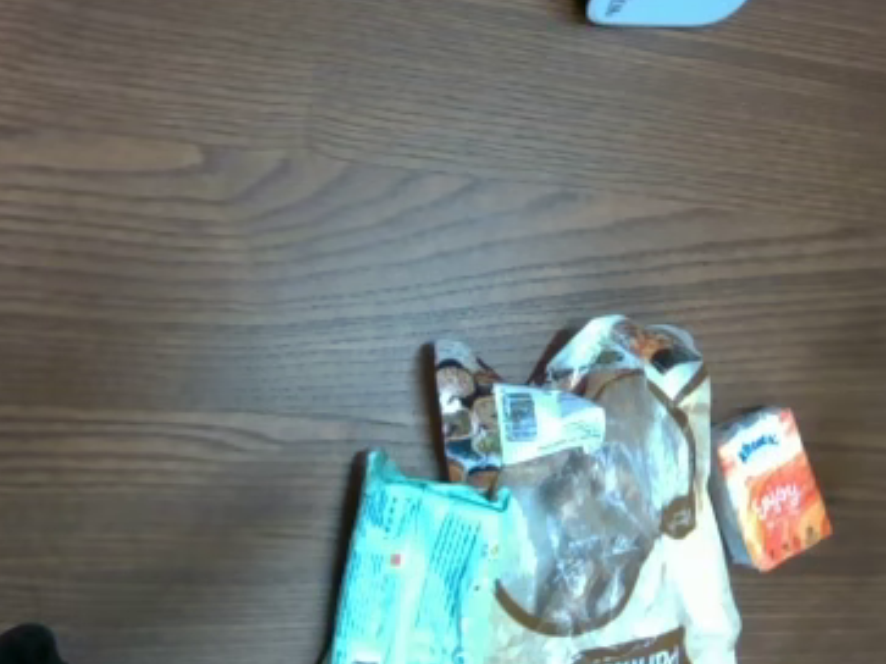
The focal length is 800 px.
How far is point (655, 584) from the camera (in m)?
0.393
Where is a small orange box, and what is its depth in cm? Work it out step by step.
Location: (770, 504)
Opposite edges: (737, 420), (787, 558)
Apparent size = sqrt((787 - 737)^2 + (558 - 420)^2) = 147 px
Physical size ≈ 7.9 cm
Depth = focal length * physical size / apparent size = 800 * 7.9 / 147 = 43.0 cm
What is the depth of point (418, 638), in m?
0.364
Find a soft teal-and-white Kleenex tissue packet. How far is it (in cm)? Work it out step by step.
Location: (411, 628)
Opposite edges: (343, 586), (486, 618)
Apparent size = sqrt((486 - 343)^2 + (618 - 586)^2) = 147 px
Physical size ≈ 6.8 cm
Depth = focal length * physical size / apparent size = 800 * 6.8 / 147 = 37.0 cm
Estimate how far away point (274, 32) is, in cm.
37.2
